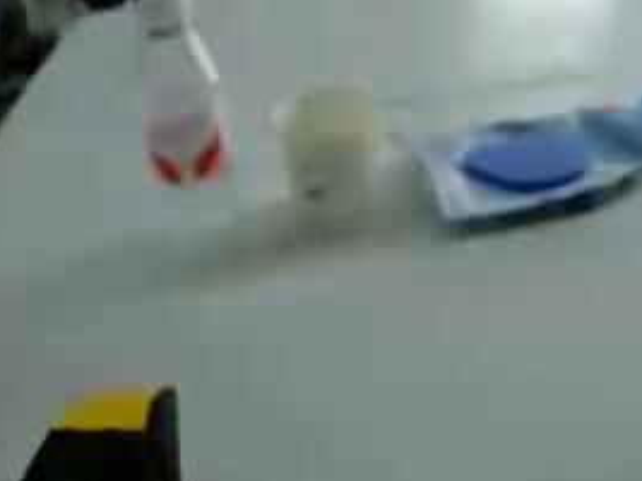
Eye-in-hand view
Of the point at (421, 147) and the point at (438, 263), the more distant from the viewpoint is the point at (421, 147).
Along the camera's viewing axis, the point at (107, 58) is 681 millimetres out.
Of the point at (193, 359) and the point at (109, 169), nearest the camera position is the point at (193, 359).
